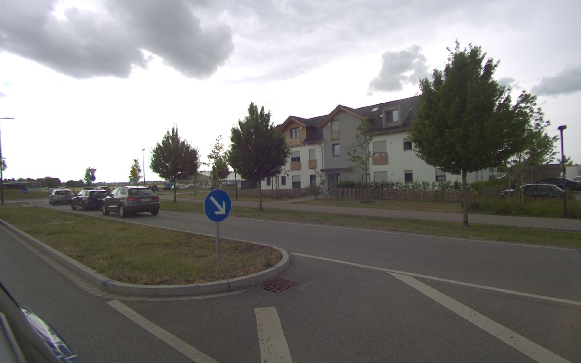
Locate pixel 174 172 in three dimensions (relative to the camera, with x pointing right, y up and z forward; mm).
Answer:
(-10164, 686, 27498)

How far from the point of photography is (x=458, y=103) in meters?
10.5

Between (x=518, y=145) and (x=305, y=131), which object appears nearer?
(x=518, y=145)

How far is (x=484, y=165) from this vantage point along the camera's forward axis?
450 inches

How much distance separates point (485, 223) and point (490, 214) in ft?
10.8

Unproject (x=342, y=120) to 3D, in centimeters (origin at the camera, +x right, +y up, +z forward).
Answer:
(597, 622, 3213)

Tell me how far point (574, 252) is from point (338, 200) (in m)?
20.1

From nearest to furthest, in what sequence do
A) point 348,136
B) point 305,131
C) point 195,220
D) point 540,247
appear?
point 540,247 → point 195,220 → point 348,136 → point 305,131

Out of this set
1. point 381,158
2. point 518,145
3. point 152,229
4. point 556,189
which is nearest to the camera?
point 152,229

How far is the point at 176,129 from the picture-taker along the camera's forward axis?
93.3 feet

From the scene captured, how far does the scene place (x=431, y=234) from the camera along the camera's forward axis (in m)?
8.56

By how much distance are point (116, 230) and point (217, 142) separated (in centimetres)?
2668

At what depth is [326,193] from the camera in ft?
97.0

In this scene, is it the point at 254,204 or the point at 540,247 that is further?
the point at 254,204

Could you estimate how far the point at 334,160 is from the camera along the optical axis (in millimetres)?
32902

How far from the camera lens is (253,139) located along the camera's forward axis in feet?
61.3

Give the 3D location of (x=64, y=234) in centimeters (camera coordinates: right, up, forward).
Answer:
(-676, -161, 919)

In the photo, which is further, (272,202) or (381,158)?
(381,158)

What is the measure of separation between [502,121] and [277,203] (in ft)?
57.2

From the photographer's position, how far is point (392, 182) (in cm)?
2863

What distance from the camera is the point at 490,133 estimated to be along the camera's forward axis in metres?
10.0

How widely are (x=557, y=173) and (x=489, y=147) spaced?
30.6m

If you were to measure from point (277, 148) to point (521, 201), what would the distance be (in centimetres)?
1384
